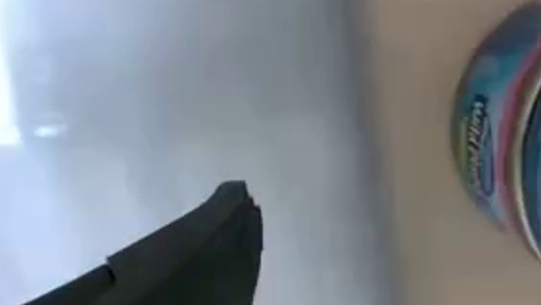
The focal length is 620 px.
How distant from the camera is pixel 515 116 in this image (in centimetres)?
14.7

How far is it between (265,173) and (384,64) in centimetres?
6.6

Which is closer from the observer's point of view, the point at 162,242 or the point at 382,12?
the point at 162,242

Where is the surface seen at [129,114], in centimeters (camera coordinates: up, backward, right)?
(1.2, -20.6, -4.3)

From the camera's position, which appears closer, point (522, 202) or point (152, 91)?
point (522, 202)

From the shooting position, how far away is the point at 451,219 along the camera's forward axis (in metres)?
0.181

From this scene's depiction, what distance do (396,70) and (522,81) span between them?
37mm

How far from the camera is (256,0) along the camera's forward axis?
0.669ft

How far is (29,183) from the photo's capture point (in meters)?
0.206

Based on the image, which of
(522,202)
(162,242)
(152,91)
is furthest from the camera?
(152,91)

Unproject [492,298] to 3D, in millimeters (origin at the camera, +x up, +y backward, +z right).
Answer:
(-46, -187, 69)

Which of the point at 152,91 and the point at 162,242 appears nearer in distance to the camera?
the point at 162,242

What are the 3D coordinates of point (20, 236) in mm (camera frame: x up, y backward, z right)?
(-25, -210, -75)

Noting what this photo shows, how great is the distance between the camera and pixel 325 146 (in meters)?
0.220

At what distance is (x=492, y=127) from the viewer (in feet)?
0.515

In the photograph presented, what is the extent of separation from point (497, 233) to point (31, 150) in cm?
14.4

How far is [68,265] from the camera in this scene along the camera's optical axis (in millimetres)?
214

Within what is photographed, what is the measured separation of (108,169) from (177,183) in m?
0.021

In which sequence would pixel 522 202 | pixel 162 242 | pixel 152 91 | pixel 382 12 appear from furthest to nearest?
1. pixel 152 91
2. pixel 382 12
3. pixel 522 202
4. pixel 162 242

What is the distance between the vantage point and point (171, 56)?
20.4cm

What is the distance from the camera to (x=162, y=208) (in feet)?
0.706

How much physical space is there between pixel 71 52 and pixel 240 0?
0.173 feet
